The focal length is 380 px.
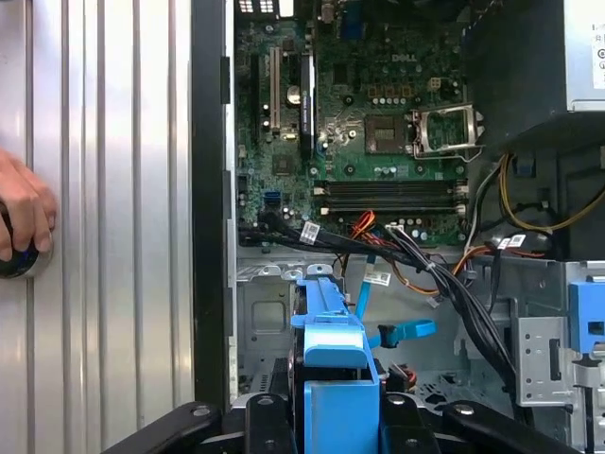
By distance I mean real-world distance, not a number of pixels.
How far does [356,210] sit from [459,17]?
0.22 meters

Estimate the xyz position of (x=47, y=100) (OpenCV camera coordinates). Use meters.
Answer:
(-0.281, -0.145, 0.413)

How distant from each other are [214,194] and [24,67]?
347 mm

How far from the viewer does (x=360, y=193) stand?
0.39 meters

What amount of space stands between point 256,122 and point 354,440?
0.34 m

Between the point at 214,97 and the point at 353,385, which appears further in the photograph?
the point at 214,97

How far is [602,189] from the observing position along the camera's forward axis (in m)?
0.34

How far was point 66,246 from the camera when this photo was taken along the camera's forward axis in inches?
16.20

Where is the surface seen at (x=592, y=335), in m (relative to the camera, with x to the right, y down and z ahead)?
(0.193, 0.069, 0.245)

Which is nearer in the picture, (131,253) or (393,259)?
(393,259)

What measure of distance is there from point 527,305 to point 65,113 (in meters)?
0.49

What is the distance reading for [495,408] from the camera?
34.6 centimetres

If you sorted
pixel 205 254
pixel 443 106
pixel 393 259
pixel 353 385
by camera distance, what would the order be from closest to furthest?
1. pixel 353 385
2. pixel 205 254
3. pixel 393 259
4. pixel 443 106

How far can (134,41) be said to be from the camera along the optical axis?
16.43 inches

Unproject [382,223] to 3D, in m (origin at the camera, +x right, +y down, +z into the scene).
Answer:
(0.085, -0.008, 0.390)

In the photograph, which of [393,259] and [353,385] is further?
[393,259]

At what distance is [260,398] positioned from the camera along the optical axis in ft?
0.36

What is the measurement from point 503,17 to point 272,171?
258 mm

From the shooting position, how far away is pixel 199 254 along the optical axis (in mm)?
237

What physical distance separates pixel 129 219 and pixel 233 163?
223 mm

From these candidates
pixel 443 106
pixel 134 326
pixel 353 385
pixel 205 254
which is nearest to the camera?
pixel 353 385

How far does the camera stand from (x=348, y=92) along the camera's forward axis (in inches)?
15.80

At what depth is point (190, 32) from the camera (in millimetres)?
242
